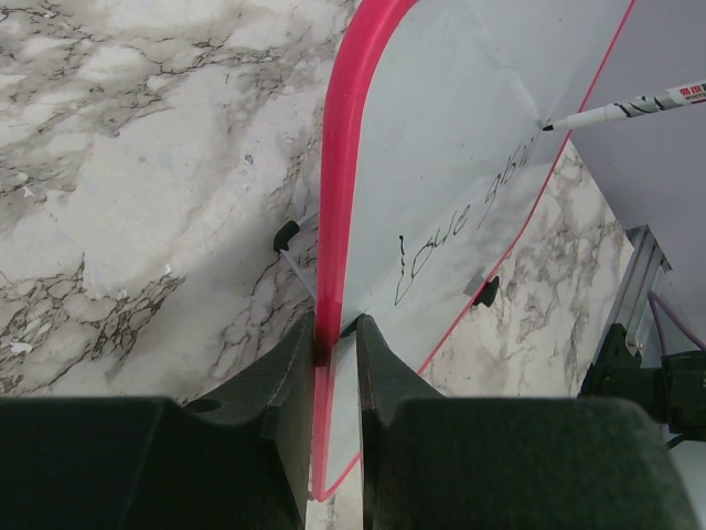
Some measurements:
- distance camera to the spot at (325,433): 188 mm
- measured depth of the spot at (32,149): 245 mm
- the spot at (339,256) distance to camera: 108 mm
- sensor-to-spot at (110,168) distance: 266 mm
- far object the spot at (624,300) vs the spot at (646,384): The spot at (624,300)
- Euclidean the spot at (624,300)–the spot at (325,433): 587 mm
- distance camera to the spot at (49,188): 245 mm
